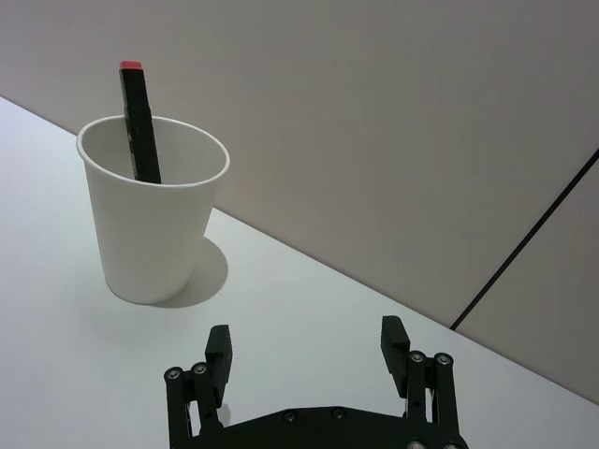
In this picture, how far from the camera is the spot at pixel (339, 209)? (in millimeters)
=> ~322 millimeters
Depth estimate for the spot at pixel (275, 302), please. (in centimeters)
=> ~30 centimeters
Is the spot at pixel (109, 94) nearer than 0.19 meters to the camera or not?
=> No
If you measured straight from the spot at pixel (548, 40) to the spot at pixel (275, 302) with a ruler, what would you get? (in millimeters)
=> ~253 millimeters
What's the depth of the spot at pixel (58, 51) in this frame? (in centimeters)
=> ~37 centimeters
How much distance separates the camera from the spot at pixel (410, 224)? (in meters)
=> ~0.30 meters
